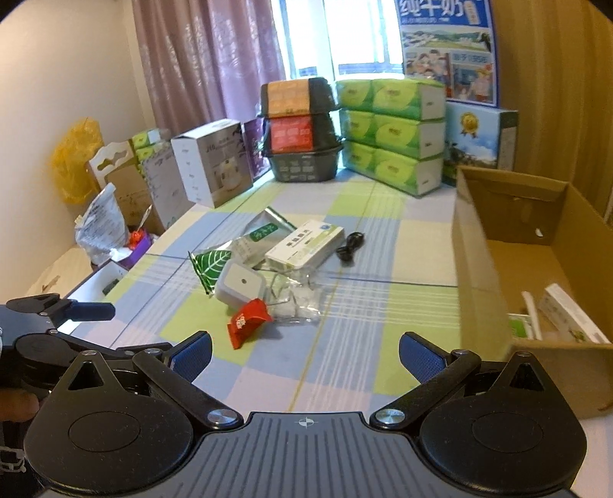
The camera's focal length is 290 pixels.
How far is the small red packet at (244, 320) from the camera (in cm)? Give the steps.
Real size ≈ 3.2 cm
Endpoints: (237, 311), (254, 332)
Size in the image = √((254 − 237)² + (332 − 311)²) = 27 px
Depth = focal length × real size ÷ size in the image = 290 × 3.2 ÷ 27 = 34.4 cm
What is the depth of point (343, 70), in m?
1.461
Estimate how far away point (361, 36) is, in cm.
130.5
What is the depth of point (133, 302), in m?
0.434
